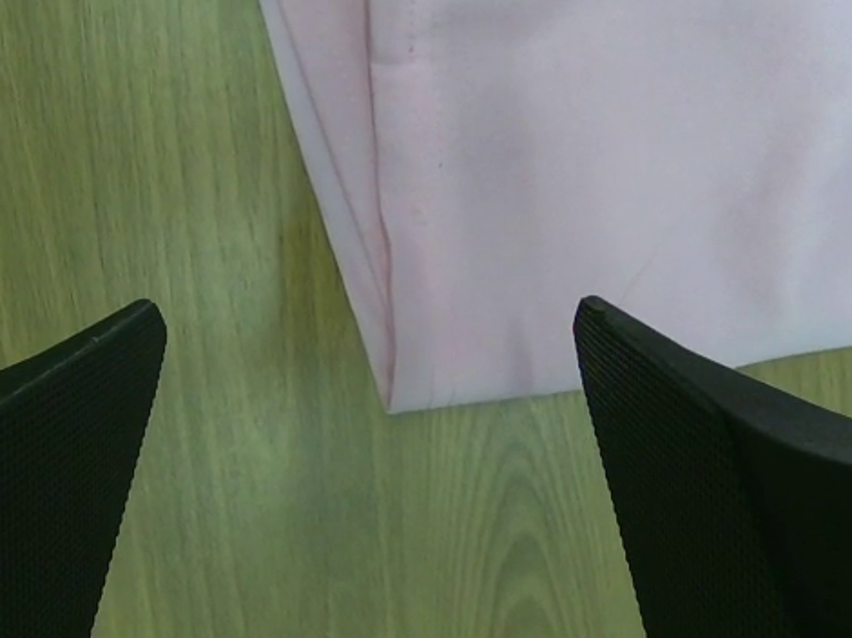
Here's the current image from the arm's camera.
(1) what depth is the pink cloth near 624,44 at
Use metres. Leave out the unit.
Solution: 0.204
(2) Do you need to move left to be aligned with the pink cloth near 624,44? Return a boolean.
Solution: False
